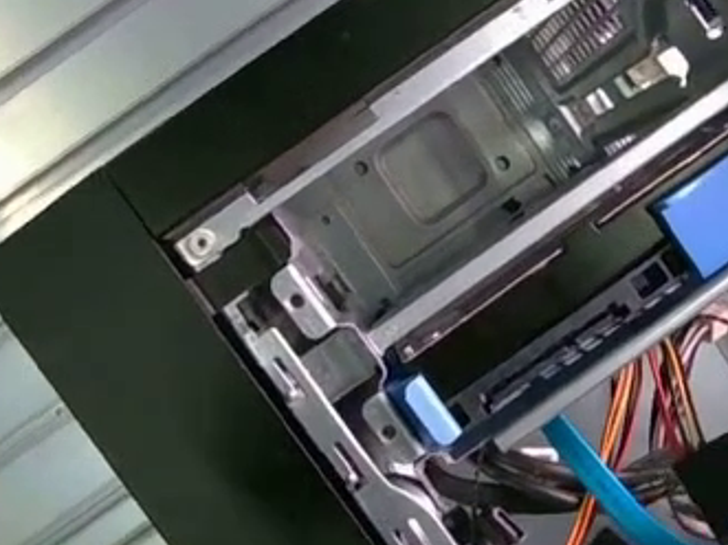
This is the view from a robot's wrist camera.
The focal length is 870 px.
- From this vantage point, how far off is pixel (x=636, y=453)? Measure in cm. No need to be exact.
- It's roughly 32 cm from the lens.
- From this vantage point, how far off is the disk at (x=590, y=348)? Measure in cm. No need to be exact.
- It's roughly 21 cm from the lens.
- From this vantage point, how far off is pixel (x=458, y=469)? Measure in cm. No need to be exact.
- It's roughly 29 cm from the lens.
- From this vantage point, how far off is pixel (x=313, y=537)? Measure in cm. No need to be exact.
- It's roughly 18 cm from the lens.
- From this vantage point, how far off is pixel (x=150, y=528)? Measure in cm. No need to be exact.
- It's roughly 36 cm from the lens.
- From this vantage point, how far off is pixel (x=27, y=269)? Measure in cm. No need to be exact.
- It's roughly 18 cm from the lens.
